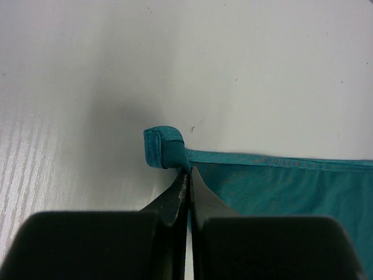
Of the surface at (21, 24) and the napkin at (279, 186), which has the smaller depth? The surface at (21, 24)
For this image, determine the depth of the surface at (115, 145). 15.4 cm
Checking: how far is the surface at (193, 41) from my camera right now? 17.3 cm
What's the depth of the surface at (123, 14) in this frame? 14.9 cm
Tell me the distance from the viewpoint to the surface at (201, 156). 18.5 cm
